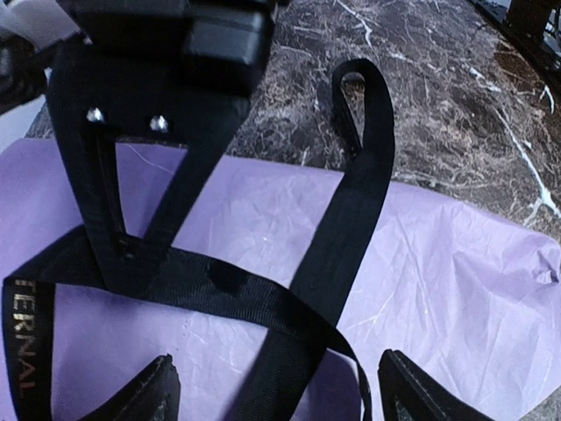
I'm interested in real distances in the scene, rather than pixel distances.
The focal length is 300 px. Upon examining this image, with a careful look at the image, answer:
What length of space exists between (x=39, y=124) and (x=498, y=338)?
1.745 feet

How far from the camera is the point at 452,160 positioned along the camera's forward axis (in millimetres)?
204

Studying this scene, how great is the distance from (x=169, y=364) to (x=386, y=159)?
173 millimetres

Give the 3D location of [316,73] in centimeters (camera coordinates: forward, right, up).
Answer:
(27.4, 4.3, 13.7)

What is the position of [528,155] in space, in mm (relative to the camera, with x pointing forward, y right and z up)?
(195, 224, 49)

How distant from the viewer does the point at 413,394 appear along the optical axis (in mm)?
65

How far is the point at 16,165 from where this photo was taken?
0.170 meters

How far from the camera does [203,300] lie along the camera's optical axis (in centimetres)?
12.0

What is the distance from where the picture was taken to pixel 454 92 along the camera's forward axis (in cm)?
24.0

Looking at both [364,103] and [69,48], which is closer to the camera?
[69,48]

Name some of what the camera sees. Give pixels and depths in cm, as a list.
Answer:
- ribbon (338, 237): 14.1 cm

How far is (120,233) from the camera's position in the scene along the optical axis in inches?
4.02

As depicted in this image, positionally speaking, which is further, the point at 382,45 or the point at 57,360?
the point at 382,45

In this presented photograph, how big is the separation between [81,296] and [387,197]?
0.162 meters

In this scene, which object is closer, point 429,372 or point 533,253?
point 429,372

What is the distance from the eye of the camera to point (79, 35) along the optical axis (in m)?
0.068

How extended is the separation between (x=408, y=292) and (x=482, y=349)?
0.161 feet

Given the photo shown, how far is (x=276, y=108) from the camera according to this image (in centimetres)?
25.5
